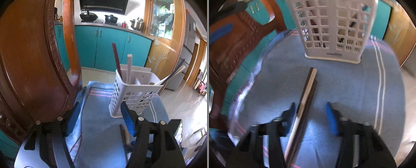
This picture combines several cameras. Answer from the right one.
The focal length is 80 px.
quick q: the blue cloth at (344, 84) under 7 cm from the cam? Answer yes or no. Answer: No.
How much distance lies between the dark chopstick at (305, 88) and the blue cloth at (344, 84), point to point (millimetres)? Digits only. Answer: 70
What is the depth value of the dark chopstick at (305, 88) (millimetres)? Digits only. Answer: 137
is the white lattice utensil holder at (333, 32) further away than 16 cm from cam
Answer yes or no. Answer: No.
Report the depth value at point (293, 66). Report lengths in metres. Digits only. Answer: 0.171
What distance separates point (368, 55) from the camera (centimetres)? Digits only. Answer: 14.9
